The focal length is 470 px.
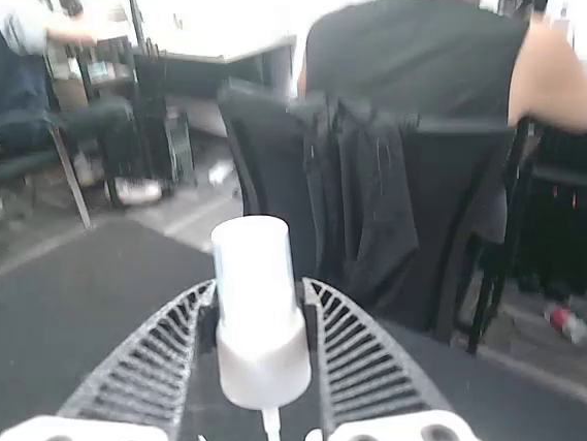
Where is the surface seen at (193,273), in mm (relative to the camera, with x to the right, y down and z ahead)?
(-130, 68, 606)

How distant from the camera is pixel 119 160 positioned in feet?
6.612

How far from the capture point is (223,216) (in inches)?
78.49

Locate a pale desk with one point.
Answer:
(219, 51)

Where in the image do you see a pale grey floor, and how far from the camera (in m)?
[182,207], 2.054 m

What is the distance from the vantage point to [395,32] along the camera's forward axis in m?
0.719

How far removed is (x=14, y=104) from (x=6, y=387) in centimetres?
158.7

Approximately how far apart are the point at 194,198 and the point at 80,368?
166.6 cm

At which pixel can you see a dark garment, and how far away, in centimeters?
(372, 201), 68.2 centimeters

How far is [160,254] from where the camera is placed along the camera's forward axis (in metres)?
0.641

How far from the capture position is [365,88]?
2.433 feet

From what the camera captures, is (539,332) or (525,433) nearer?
(525,433)

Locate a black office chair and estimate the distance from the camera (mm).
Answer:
(260, 170), 754 mm

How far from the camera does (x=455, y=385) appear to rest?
0.460 meters

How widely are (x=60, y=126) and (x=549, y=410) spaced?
1.781m

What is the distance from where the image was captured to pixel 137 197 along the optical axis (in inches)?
80.43

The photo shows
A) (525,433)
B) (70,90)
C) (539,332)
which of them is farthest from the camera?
(70,90)

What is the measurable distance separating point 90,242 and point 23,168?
128.3cm

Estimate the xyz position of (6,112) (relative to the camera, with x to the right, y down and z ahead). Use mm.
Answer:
(-1068, -403, 1713)

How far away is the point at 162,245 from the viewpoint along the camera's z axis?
0.657m

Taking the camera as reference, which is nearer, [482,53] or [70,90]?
[482,53]
